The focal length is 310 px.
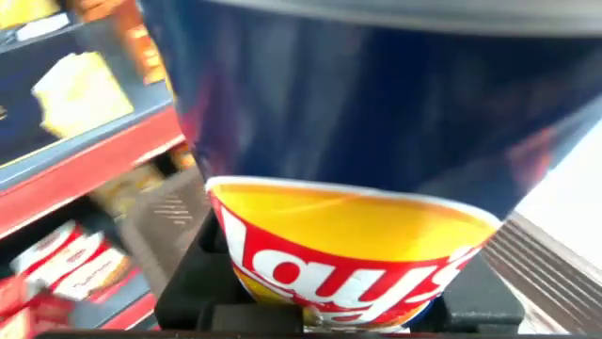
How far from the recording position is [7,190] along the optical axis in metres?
0.29

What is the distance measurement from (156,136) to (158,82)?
62 mm

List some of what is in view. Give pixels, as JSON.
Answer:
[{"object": "held can", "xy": [357, 113]}]

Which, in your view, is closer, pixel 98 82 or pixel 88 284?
pixel 98 82

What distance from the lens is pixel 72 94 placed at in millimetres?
289

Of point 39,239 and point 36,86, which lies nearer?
point 36,86

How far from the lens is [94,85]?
0.971ft

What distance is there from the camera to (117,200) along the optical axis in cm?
66.9

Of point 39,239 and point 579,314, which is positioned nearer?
point 579,314

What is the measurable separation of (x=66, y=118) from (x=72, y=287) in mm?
443

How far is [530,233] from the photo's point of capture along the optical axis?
13.09 inches

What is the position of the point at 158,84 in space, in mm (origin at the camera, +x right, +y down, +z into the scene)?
(-160, -100, 347)

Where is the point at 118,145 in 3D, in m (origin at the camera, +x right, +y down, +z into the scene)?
(-0.199, -0.029, 0.335)

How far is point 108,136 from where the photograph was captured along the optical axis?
1.100ft

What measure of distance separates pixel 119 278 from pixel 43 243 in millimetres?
154

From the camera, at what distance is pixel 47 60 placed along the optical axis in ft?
0.86

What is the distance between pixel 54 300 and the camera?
58.7 centimetres

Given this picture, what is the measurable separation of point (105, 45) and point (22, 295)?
53.2 cm
